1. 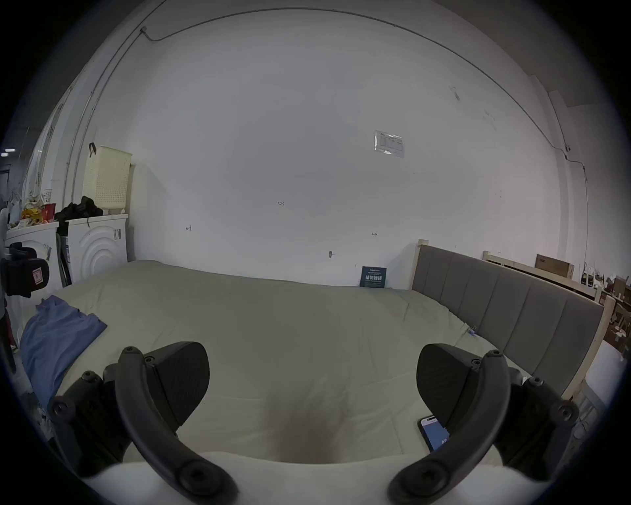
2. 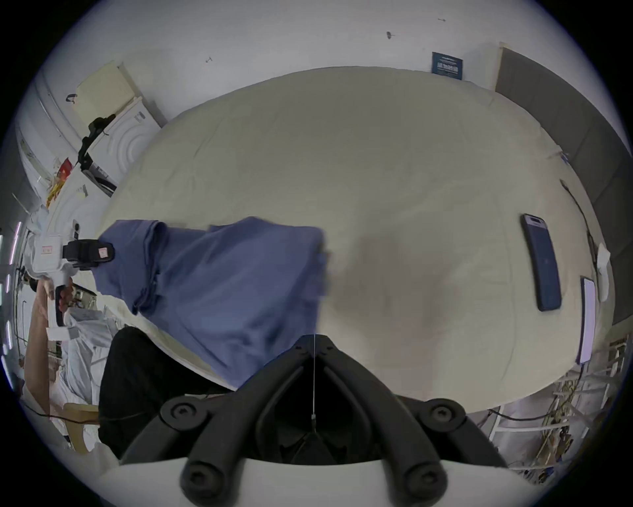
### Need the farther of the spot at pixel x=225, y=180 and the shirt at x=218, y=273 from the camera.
The spot at pixel x=225, y=180

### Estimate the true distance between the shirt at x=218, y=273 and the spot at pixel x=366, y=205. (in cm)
Roughly 21.0 centimetres

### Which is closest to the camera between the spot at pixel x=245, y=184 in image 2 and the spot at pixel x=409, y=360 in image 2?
The spot at pixel x=409, y=360 in image 2

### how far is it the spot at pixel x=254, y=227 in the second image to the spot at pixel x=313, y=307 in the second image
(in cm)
Roughly 13.1 centimetres

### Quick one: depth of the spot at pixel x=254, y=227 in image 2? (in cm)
Roughly 24.1 centimetres

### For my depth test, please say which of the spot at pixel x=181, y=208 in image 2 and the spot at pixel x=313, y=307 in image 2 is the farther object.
The spot at pixel x=181, y=208 in image 2

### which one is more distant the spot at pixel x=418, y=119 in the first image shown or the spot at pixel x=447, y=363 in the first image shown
The spot at pixel x=418, y=119 in the first image shown

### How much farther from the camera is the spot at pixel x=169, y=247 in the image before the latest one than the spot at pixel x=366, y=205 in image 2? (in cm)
86.5 centimetres

